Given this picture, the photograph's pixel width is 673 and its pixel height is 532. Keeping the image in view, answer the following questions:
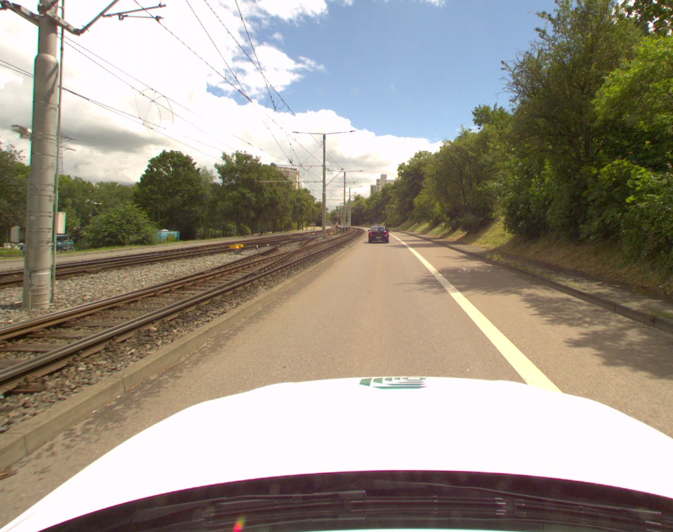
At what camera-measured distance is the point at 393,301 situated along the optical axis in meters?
8.34

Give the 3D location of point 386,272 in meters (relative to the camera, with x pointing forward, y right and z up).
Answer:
(13.29, 1.68, -0.18)

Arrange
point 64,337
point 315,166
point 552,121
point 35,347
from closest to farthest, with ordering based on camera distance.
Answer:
point 35,347, point 64,337, point 552,121, point 315,166

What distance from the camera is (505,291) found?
888cm

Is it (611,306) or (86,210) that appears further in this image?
(86,210)

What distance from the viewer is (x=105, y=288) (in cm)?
1064

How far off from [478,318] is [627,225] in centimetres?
638

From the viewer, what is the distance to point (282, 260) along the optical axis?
57.7ft

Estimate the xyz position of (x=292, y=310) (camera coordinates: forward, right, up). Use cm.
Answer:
(776, -75, -77)

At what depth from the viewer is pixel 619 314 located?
20.6 feet

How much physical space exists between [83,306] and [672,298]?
10305 mm

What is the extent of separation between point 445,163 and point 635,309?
79.3ft

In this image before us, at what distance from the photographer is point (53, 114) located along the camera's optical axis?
329 inches

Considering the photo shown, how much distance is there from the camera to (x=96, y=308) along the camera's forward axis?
25.7 ft

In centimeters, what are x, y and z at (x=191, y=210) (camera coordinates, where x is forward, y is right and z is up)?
(5846, -1935, 772)

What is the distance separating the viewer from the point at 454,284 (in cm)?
1026

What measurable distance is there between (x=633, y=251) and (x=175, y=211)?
194 ft

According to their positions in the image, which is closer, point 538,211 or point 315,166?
point 538,211

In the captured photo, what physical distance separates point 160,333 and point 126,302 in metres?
2.62

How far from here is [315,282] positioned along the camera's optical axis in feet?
37.1

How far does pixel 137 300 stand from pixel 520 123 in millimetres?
11778

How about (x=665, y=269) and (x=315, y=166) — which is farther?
(x=315, y=166)

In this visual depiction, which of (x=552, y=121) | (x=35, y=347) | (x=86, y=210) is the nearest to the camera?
(x=35, y=347)
